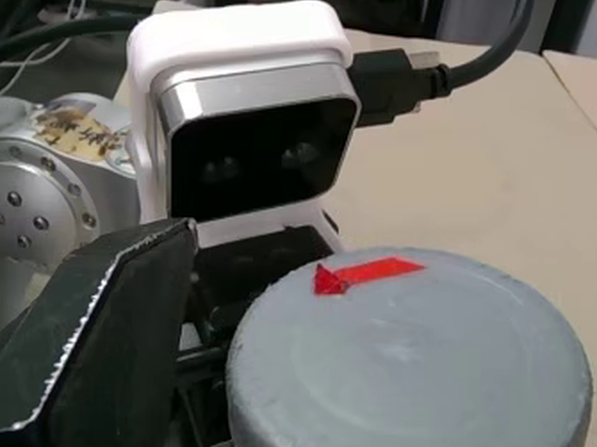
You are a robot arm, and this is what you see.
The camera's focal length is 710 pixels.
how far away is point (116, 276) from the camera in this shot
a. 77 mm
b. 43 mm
a
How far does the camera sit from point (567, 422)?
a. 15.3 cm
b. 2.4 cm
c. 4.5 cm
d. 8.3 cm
d
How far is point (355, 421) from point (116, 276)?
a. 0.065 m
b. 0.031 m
b
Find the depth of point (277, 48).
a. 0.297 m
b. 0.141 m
b
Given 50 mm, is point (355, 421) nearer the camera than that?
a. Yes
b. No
b
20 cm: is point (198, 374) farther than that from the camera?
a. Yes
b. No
b
